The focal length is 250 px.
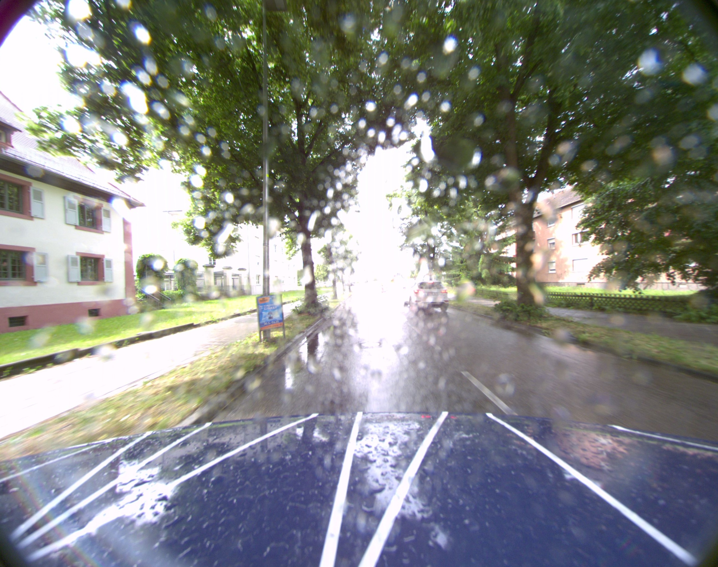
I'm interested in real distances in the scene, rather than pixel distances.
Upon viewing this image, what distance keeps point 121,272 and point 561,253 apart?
39696 millimetres

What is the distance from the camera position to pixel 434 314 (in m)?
12.6

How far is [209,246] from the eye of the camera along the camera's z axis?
13.4 meters

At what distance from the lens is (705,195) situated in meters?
9.46

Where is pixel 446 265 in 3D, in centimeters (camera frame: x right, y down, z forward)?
(754, -180, 2212)

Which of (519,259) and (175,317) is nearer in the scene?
(519,259)

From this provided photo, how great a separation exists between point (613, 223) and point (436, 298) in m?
9.21

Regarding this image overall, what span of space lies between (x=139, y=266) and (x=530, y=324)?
75.6ft

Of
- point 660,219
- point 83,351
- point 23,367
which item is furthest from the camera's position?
point 660,219

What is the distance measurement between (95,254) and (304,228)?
12.5 m

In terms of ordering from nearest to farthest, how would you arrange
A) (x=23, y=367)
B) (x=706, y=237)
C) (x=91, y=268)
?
(x=23, y=367), (x=706, y=237), (x=91, y=268)

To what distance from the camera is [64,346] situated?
23.8ft

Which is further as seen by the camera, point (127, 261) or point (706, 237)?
point (127, 261)

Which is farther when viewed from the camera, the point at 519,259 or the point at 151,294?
the point at 151,294

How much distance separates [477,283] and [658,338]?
25.9 metres

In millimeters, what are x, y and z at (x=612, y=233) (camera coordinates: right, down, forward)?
(12335, -2567, 12332)

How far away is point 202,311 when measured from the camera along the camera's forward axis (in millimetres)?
15027

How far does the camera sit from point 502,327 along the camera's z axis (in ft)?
29.6

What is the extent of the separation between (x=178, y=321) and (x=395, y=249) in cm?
1647

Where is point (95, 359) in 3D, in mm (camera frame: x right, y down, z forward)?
(-5941, 1636, 5663)

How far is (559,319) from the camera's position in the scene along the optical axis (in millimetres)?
8650

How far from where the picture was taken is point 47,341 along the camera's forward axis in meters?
7.99

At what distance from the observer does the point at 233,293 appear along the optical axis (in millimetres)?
28836
